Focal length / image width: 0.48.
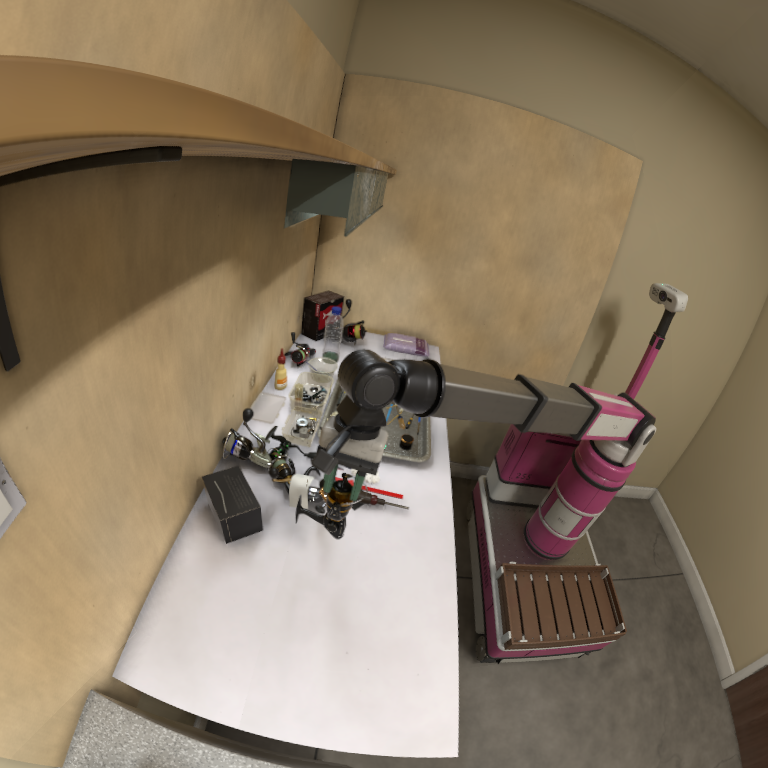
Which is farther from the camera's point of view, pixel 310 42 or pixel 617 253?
pixel 617 253

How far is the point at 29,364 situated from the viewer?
240 millimetres

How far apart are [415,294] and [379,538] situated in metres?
1.017

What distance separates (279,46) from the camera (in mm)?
515

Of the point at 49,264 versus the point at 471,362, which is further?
the point at 471,362

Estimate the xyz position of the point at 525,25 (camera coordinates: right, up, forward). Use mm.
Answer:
(531, 1346, 831)

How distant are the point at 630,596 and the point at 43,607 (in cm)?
218.5

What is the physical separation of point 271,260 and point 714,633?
266.3cm

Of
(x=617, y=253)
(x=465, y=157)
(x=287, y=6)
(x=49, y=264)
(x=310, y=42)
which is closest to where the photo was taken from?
(x=49, y=264)

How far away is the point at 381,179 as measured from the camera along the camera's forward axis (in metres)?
0.878

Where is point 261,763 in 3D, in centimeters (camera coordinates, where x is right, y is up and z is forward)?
(-16.7, -51.9, 28.7)

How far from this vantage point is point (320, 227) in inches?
52.97

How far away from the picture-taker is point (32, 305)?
9.08 inches

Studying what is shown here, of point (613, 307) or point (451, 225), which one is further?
point (613, 307)

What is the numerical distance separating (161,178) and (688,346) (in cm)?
216.2

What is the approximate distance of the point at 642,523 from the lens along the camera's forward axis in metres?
1.818

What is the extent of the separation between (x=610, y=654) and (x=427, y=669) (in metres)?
1.327

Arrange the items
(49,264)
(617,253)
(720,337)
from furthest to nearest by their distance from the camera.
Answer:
1. (720,337)
2. (617,253)
3. (49,264)

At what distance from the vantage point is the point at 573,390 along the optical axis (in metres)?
0.800

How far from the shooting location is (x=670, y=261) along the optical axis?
49.00 inches

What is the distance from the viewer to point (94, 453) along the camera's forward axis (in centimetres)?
36.3

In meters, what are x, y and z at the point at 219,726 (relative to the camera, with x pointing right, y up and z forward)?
(-0.537, -1.118, 0.736)

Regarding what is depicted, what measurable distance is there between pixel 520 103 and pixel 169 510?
1.635 metres
